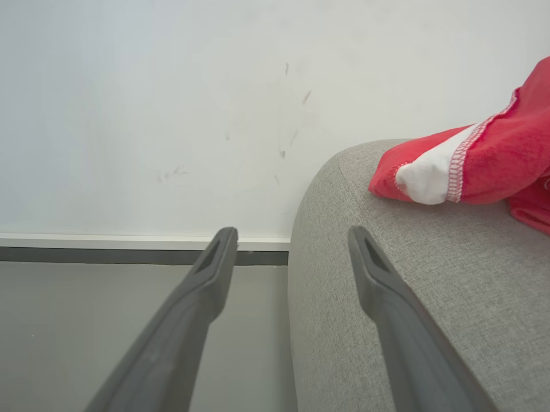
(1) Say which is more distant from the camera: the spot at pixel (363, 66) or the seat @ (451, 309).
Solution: The spot at pixel (363, 66) is further away.
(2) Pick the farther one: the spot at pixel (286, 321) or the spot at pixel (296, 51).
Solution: Looks like the spot at pixel (286, 321).
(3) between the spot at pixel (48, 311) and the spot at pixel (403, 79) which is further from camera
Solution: The spot at pixel (48, 311) is the farther one.
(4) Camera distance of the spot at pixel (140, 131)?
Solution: Around 45.0 centimeters.
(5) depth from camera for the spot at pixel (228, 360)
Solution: About 42.1 centimeters.
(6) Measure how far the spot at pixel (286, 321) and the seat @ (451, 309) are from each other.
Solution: roughly 39.5 centimeters
